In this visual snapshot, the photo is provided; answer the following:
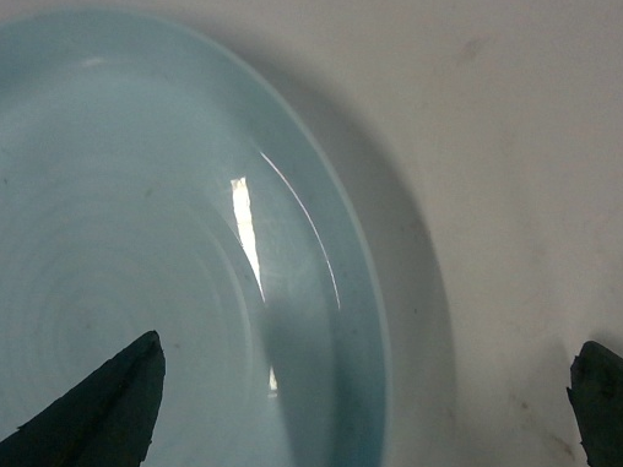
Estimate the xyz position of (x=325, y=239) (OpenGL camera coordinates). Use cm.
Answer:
(0.3, -0.1, -11.6)

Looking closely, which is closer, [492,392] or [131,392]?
[131,392]

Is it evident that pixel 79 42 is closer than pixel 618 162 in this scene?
No

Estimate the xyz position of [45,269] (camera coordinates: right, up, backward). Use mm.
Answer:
(-78, -11, -145)

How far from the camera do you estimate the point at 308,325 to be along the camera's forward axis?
0.385 ft

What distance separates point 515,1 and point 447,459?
0.343ft

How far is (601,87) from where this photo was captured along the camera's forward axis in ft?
0.335

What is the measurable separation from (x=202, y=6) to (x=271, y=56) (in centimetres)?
2.6

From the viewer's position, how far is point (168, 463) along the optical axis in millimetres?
130

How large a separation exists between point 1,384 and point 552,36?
0.585 ft

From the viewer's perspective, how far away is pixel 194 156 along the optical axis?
5.06 inches

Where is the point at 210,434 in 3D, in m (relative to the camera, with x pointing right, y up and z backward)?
(-0.026, -0.052, -0.126)

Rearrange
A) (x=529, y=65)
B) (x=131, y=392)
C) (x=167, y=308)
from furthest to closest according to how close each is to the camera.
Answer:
(x=167, y=308), (x=529, y=65), (x=131, y=392)

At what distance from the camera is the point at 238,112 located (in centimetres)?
12.3

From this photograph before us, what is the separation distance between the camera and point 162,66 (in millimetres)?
129

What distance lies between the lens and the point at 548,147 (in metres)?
0.105

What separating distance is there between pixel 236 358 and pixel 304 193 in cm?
4.5

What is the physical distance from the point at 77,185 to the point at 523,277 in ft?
0.400

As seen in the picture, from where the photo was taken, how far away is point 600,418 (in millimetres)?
87

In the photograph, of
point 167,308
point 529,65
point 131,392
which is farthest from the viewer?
point 167,308

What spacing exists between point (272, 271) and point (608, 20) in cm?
9.2

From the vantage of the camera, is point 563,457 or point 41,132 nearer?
point 563,457

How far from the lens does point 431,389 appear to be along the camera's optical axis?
11.2cm
